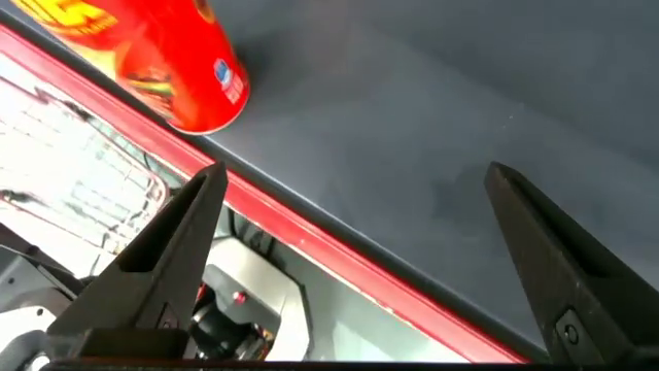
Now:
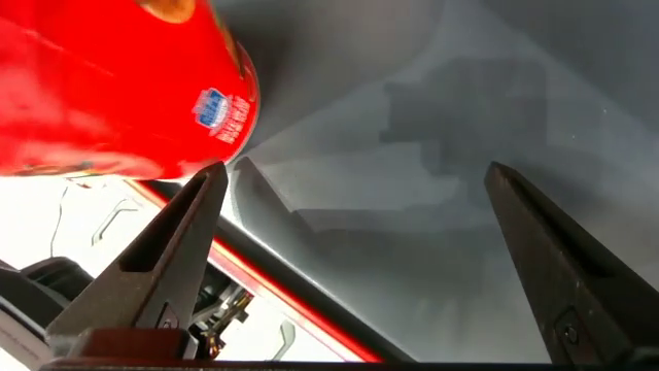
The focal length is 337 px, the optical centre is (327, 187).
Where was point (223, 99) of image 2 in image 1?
[228, 70]
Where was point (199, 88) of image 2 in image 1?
[215, 54]
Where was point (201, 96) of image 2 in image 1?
[216, 60]
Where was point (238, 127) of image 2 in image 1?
[237, 94]
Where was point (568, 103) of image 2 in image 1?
[432, 65]
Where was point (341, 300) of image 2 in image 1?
[304, 192]
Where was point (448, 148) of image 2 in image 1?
[362, 96]
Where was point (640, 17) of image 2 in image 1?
[466, 19]
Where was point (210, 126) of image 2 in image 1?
[222, 82]
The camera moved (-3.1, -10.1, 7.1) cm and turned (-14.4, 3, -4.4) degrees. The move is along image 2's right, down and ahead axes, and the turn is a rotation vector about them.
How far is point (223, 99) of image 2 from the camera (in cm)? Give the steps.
Same point in image 1: (228, 70)
Lens distortion: small
Without the rotation = (228, 70) rotated by (14.4, -3, 4.4) degrees = (208, -49)
Shift in y = -49 - 99 = -148 px
Pixels from centre = -49 - 187 = -236 px
Depth = (focal length * move down - pixels from centre * move ahead) / shift = (337 * (-10.1) - (-236) * 7.1) / (-148) = (-3403.7 - (-1675.6)) / (-148) = -1728.1 / (-148) = 11.7 cm
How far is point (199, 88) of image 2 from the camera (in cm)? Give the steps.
Same point in image 1: (215, 54)
Lens distortion: small
Without the rotation = (215, 54) rotated by (14.4, -3, 4.4) degrees = (192, -73)
Shift in y = -73 - 88 = -161 px
Pixels from centre = -73 - 187 = -260 px
Depth = (focal length * move down - pixels from centre * move ahead) / shift = (337 * (-10.1) - (-260) * 7.1) / (-161) = (-3403.7 - (-1846)) / (-161) = -1557.7 / (-161) = 9.7 cm
